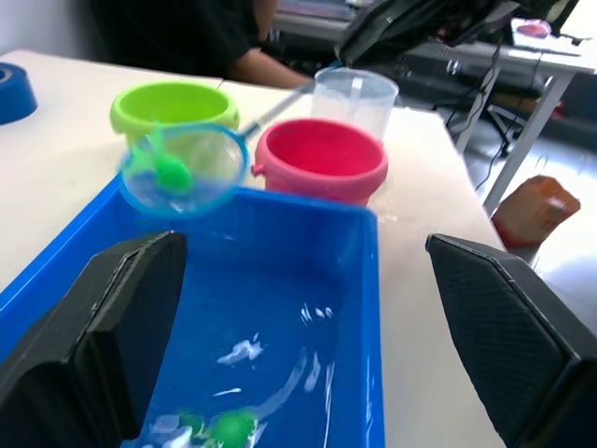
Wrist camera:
Estimate, in the real 3D scene, the distance from the person located at <251, 64> to pixel <171, 205>. In centimeters, please. Leave out the unit.
Answer: 72.3
Estimate, in the real 3D scene, the distance from pixel <521, 420> to pixel <114, 385>. In centimeters, please. Leave out the unit.
Answer: 7.1
Estimate, in the real 3D scene, the distance from pixel <23, 279> to pixel <522, 54>. In centimeters, please. Leave out the unit.
Answer: 120.3
Estimate, in the real 3D scene, the distance from pixel <18, 91> to pixel <167, 162>. In centimeters, please. Leave out the unit.
Answer: 40.9
Who is nearer to the camera, the person located at <251, 64> or pixel <171, 205>?
Answer: pixel <171, 205>
